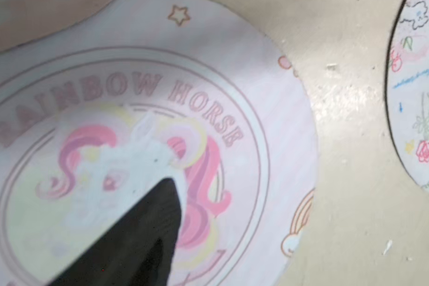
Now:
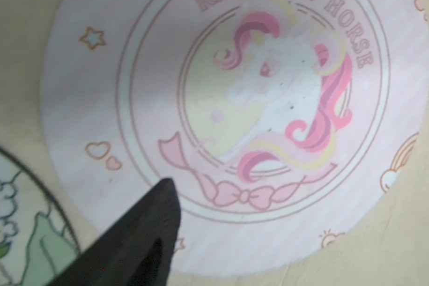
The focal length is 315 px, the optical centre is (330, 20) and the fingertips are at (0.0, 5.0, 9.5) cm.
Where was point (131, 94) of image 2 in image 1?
out of view
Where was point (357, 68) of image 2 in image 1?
[225, 147]
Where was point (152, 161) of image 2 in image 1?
out of view
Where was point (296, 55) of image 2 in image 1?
[145, 156]
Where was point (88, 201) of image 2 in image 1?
out of view
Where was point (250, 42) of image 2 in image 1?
[81, 161]
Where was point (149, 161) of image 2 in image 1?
out of view
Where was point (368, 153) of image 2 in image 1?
[260, 226]
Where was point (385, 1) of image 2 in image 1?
[243, 70]
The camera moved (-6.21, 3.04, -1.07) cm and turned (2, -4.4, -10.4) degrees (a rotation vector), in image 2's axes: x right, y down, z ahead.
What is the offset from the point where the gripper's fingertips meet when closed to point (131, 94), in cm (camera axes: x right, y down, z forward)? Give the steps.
In image 1: out of view, so can't triangulate
Depth ~ 13.1 cm
Right of the camera ~ -8.3 cm
Down from the camera ~ 2.9 cm
Offset = (right, down, depth) - fingertips = (-8.3, 2.9, 13.1) - (0.0, 5.0, 9.5) = (-8.3, -2.1, 3.6) cm
Is that point where the fingertips would close? no
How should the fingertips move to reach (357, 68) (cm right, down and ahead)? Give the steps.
In image 1: (225, 147)
Lens distortion: small
With the camera's turn undone = (225, 147) rotated by (-2, 4.4, 10.4) degrees = (228, 138)
Disparity in x = 228 - 357 = -129 px
Pixels from centre = 228 - 330 = -102 px
Depth = (focal length * move right - pixels from centre * move ahead) / disparity = (315 * (-6.21) - (-102) * (-1.07)) / (-129) = (-1956.15 - 109.14) / (-129) = -2065.29 / (-129) = 16.0 cm
Right of the camera = (x - centre x) * depth / focal length = (357 - 330) * 16.0 / 315 = 1.4 cm
Down from the camera = (y - centre y) * depth / focal length = (68 - 20) * 16.0 / 315 = 2.4 cm
Offset = (right, down, depth) - fingertips = (1.4, 2.4, 16.0) - (0.0, 5.0, 9.5) = (1.4, -2.6, 6.5) cm
Is that point where the fingertips would close? no
